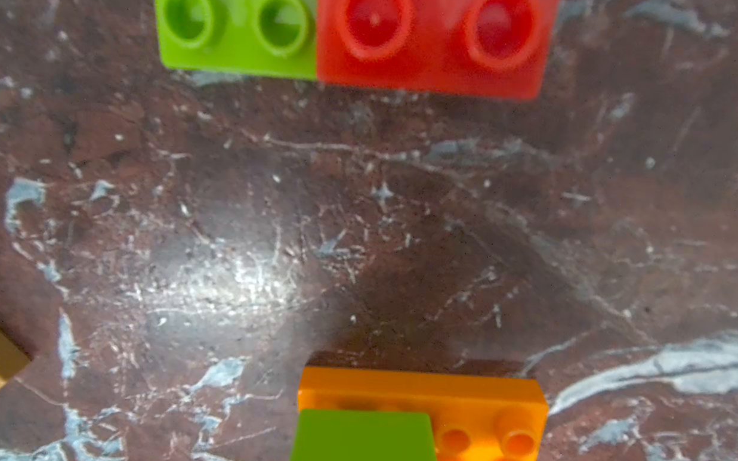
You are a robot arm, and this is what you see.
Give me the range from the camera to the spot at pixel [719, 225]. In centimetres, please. Approximately 9.4cm.
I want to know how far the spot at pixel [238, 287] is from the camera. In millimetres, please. Approximately 102mm.
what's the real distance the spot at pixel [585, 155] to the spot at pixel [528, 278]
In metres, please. Approximately 0.029m.
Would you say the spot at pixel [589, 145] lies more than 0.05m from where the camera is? Yes.
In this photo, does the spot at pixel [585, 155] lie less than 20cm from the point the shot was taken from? Yes.
